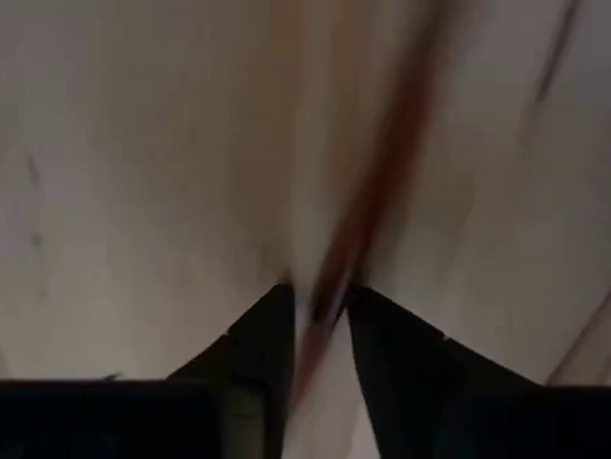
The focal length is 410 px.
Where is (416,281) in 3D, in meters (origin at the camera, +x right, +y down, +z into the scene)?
(0.026, 0.012, 0.097)

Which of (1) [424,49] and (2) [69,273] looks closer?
(1) [424,49]

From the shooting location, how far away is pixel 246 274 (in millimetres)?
97

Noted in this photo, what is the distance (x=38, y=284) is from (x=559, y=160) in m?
0.120

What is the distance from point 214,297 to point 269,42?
2.33 inches

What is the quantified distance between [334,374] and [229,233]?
1.94 inches

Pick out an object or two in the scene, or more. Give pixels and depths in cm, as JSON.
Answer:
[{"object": "reddish pencil", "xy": [372, 191], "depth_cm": 8.7}]

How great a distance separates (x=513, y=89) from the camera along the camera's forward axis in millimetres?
77

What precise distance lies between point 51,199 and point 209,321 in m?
0.046

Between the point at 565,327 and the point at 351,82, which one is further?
the point at 565,327

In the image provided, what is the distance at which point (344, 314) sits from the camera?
10.2 centimetres

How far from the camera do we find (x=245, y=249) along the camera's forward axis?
94 millimetres

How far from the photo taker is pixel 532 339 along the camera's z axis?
0.344 feet

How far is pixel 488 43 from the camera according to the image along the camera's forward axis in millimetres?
74

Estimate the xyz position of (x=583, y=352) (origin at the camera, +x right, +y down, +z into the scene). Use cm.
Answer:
(7.1, 3.2, 10.7)

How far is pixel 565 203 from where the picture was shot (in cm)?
8.7

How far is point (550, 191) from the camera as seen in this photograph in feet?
0.283
